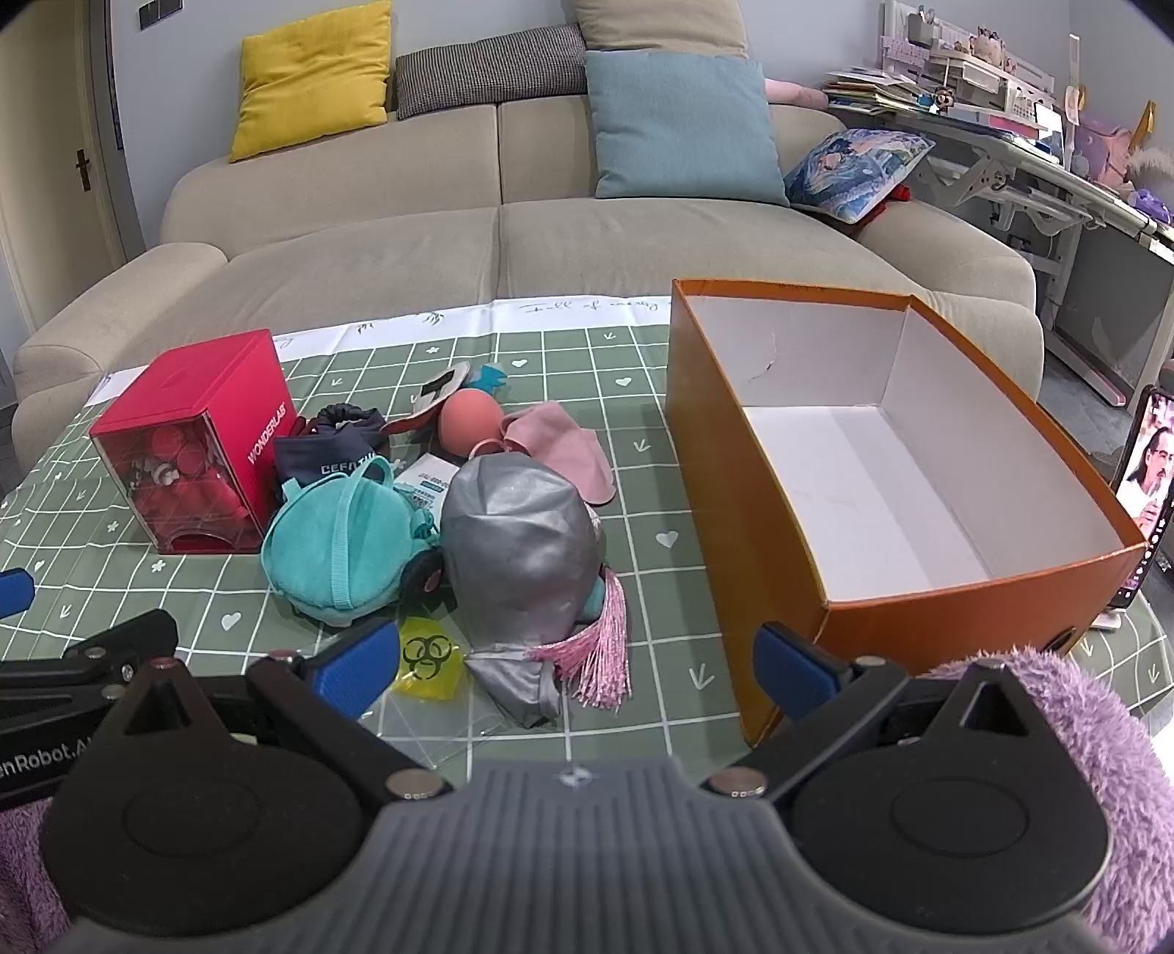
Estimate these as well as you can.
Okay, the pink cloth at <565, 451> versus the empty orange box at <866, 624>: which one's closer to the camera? the empty orange box
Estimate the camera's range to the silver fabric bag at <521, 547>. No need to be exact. 26 centimeters
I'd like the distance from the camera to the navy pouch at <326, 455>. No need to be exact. 33 centimeters
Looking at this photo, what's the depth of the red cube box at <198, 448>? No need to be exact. 29 centimeters
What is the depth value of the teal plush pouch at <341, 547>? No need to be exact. 28 centimeters
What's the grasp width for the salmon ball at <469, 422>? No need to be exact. 5 centimeters
